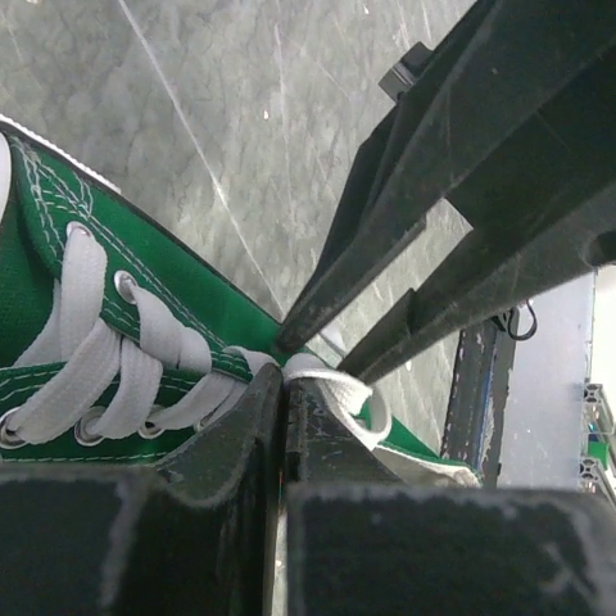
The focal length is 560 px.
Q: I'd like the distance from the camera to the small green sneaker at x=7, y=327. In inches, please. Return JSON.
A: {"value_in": 4.5}
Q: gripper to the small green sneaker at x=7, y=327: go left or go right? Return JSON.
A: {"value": "left"}
